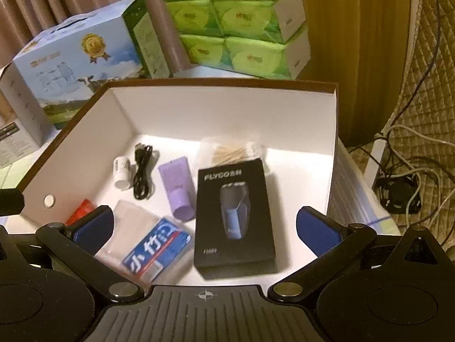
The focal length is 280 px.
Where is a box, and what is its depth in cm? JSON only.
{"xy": [0, 112], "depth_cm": 47.0}
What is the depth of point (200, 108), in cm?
38.4
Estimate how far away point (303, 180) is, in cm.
33.9
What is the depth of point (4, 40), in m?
1.175
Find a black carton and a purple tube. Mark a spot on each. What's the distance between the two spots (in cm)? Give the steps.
Black carton: at (234, 227), depth ≈ 27.0 cm
Purple tube: at (175, 175), depth ≈ 38.3 cm
Offset across the image ≈ 8.0 cm
Depth offset = 38.3 − 27.0 = 11.3 cm
Distance = √(offset across the image² + depth offset²) = √(8.0² + 11.3²) = 13.8 cm
